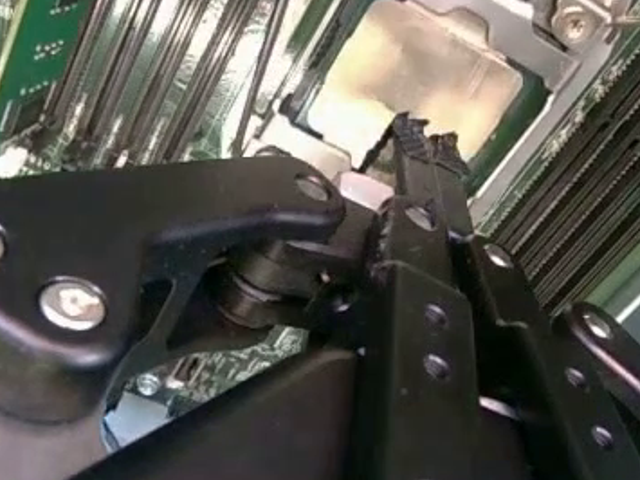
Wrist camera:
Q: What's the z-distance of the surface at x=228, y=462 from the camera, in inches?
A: 2.6 inches
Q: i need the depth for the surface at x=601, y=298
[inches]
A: 8.5 inches
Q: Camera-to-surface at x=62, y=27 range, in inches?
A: 6.3 inches
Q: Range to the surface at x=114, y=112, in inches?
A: 7.3 inches
